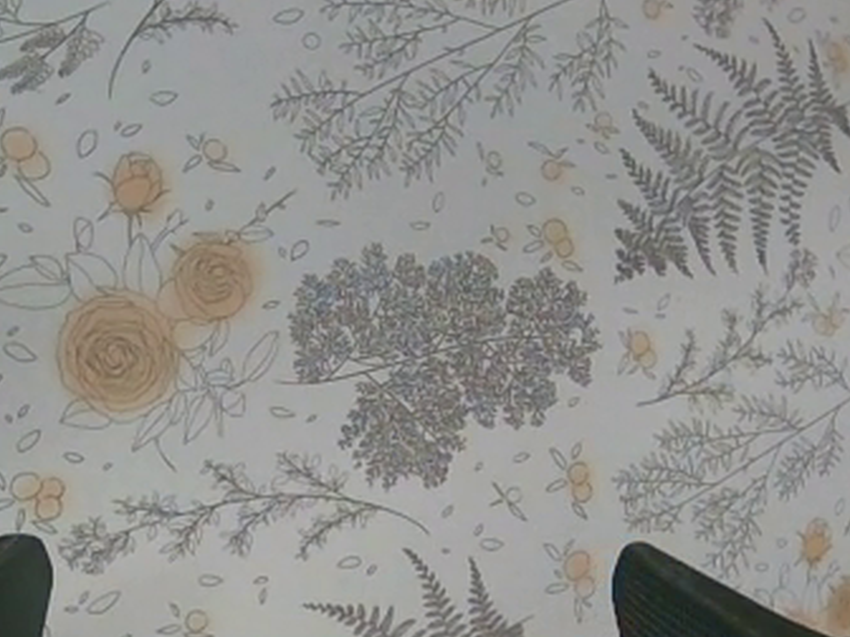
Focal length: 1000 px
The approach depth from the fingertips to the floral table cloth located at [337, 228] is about 0.202 m.
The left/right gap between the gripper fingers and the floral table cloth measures 0.002 m right.
